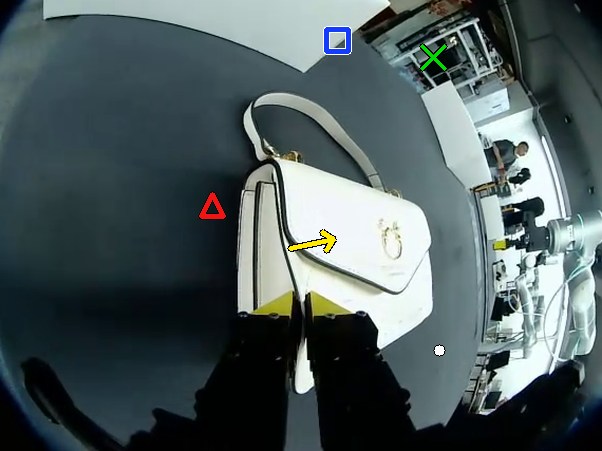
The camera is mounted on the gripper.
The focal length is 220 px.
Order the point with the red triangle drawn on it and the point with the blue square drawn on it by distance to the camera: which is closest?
The point with the red triangle drawn on it
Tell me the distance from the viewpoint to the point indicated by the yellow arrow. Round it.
Approximately 13 centimeters
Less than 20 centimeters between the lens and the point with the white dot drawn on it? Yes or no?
No
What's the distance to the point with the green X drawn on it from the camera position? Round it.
Approximately 224 centimeters
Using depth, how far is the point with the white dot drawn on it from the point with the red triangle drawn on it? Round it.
Approximately 51 centimeters
